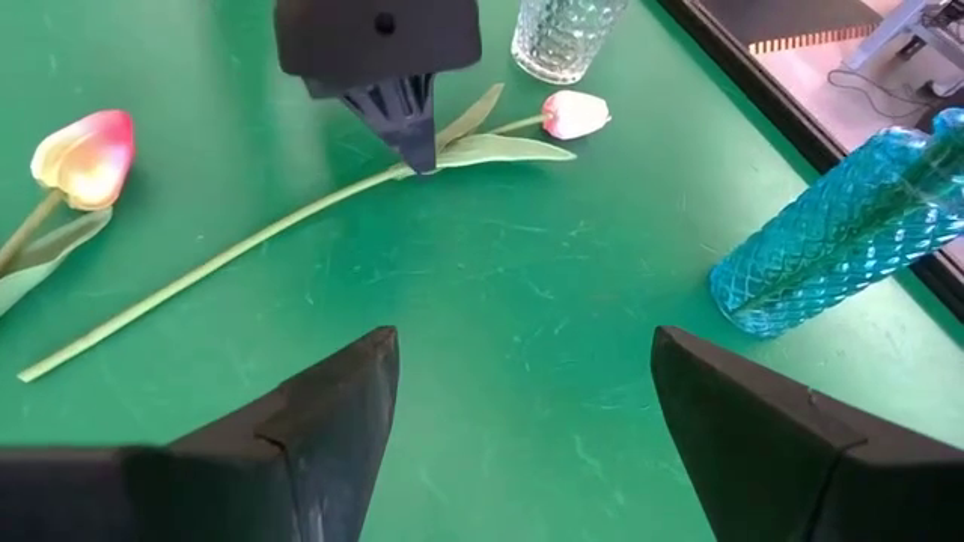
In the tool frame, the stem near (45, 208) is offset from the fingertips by 19.1 centimeters left, 0.8 centimeters up and 10.0 centimeters forward.
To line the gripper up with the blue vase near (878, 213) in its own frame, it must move 0.4 centimeters up.
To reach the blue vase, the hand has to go right.
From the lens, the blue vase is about 20.9 centimeters away.
